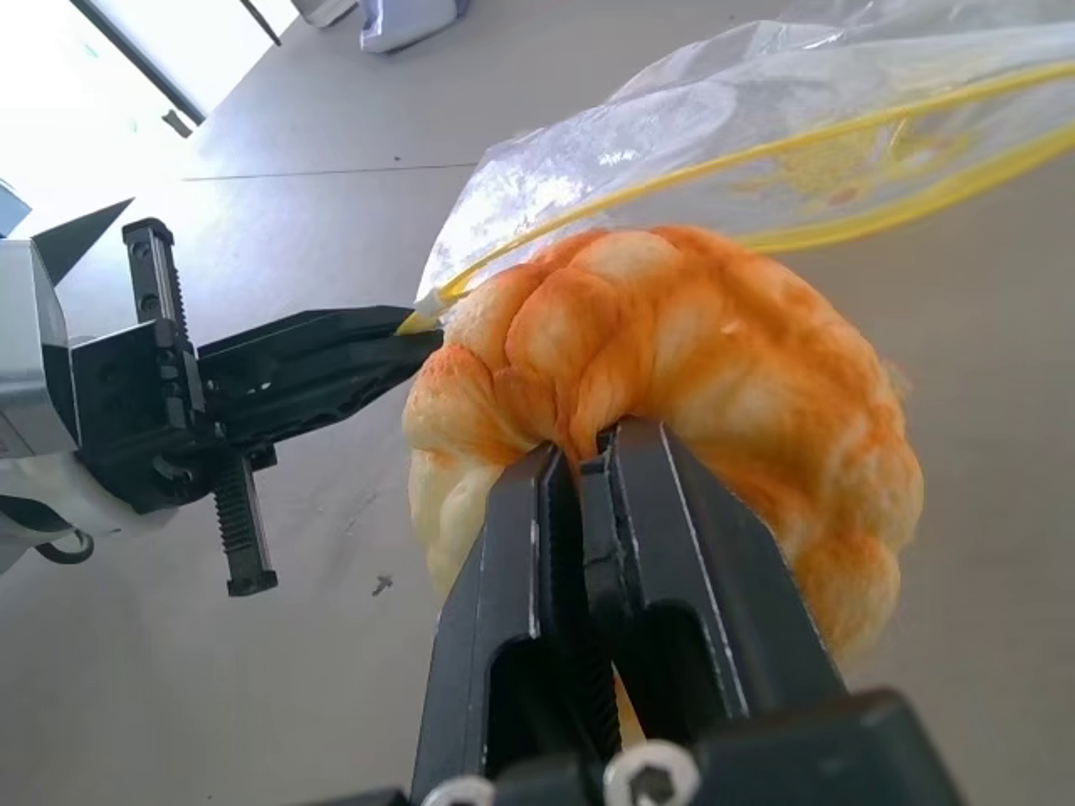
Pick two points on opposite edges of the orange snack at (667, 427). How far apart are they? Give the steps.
Actual size: about 8.0 cm
Edges: (414, 385), (921, 470)
Size in the image = sqrt((921 - 414)^2 + (470 - 385)^2) = 514 px
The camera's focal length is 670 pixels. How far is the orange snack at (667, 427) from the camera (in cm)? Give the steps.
Depth = focal length * actual size / size in the image = 670 * 8.0 / 514 = 10.4 cm
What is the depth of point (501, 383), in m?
0.10
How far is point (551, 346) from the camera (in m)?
0.10
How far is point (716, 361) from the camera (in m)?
0.10
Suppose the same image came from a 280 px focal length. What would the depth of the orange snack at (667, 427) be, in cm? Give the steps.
Depth = focal length * actual size / size in the image = 280 * 8.0 / 514 = 4.4 cm
